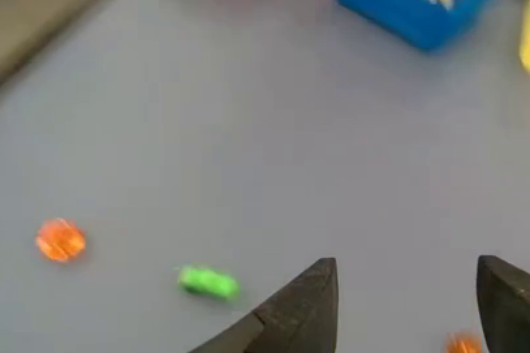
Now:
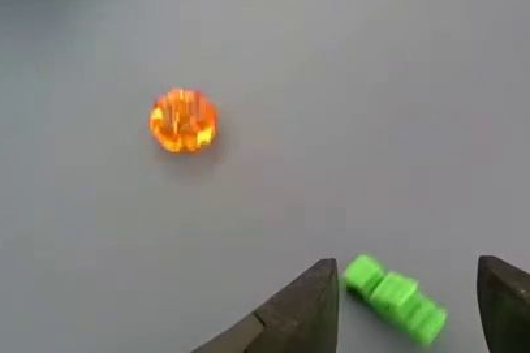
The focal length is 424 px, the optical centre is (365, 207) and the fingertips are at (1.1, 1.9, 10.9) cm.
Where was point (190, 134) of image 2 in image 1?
[66, 250]
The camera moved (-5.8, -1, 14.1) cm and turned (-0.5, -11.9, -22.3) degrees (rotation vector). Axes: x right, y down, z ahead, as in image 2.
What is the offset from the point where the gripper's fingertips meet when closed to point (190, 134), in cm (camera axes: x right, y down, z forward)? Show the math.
In image 1: (66, 250)
Lens distortion: small
With the camera's turn undone = (66, 250) rotated by (0.5, 11.9, 22.3) degrees = (187, 154)
Disparity in y = 154 - 134 = 20 px
Pixels from centre = 154 - 207 = -53 px
Depth = (focal length * move down - pixels from centre * move ahead) / disparity = (424 * (-1) - (-53) * 14.1) / 20 = (-424 - (-747.3)) / 20 = 323.3 / 20 = 16.2 cm
Right of the camera = (x - centre x) * depth / focal length = (190 - 365) * 16.2 / 424 = -6.7 cm
Down from the camera = (y - centre y) * depth / focal length = (134 - 207) * 16.2 / 424 = -2.8 cm
From the fingertips = (right, down, depth) - fingertips = (-6.7, -2.8, 16.2) - (1.1, 1.9, 10.9) = (-7.8, -4.7, 5.3) cm
Between the fingers? no
